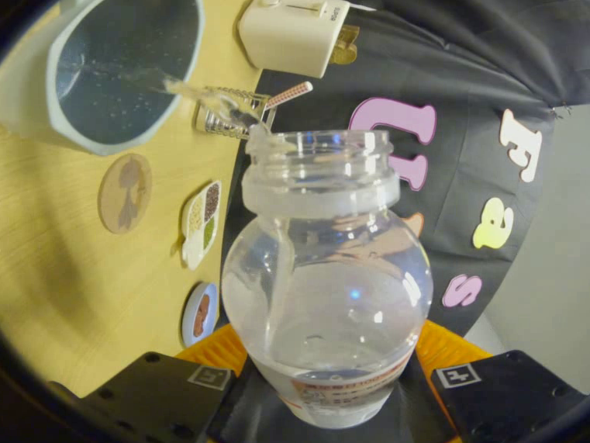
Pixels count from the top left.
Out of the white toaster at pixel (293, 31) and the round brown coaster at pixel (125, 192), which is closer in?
That's the round brown coaster.

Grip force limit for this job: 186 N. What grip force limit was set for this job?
The grip force limit is 186 N.

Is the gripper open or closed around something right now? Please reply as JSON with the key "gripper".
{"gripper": "closed around something"}

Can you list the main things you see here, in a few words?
Clear jar, pouring container, toaster, coaster, divided dish, colourful letters

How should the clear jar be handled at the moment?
Keep it upright and steady so the liquid doesn't spill.

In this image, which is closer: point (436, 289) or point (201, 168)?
That's point (201, 168).

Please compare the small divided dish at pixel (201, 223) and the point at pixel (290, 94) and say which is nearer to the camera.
The point at pixel (290, 94) is nearer.

